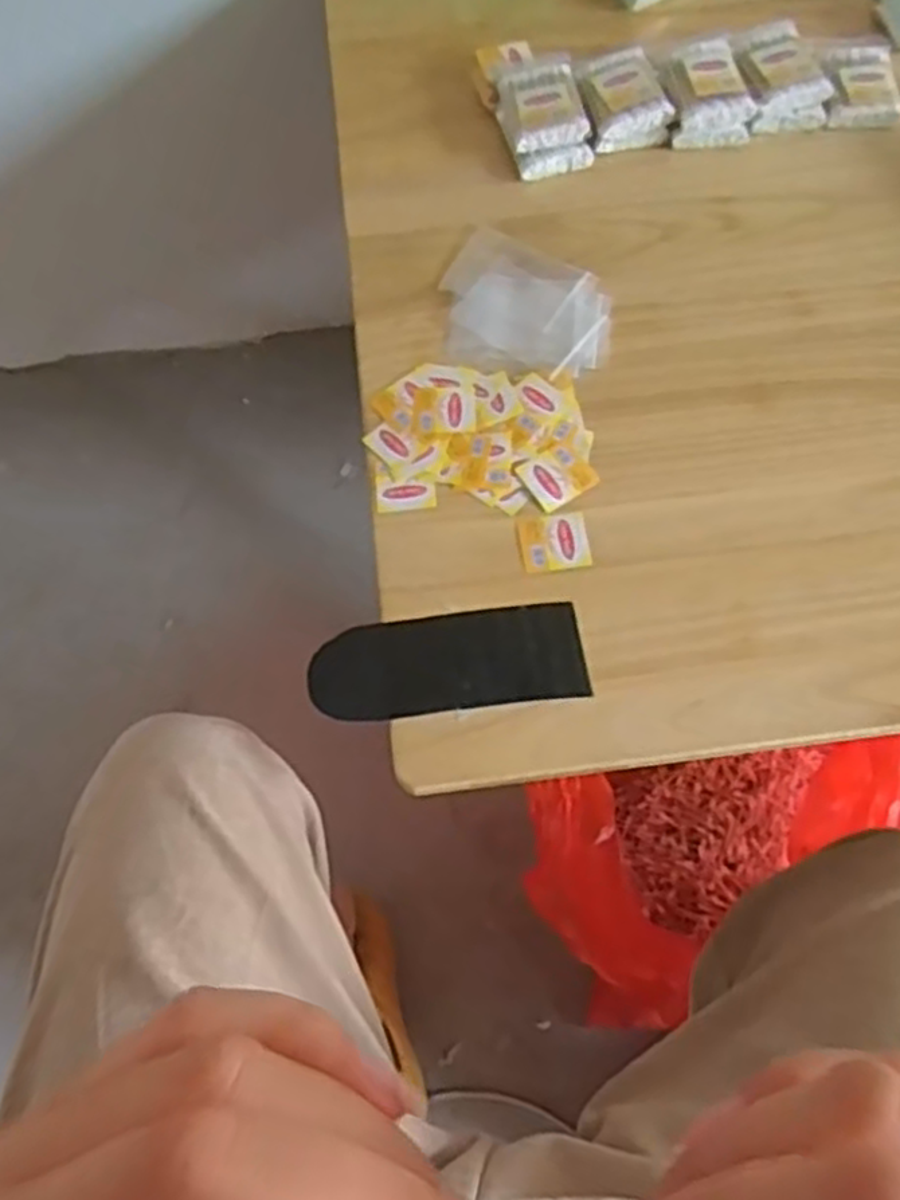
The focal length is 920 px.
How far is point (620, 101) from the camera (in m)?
0.70
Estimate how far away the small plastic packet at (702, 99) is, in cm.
71.6
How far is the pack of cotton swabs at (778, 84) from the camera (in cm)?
72.4
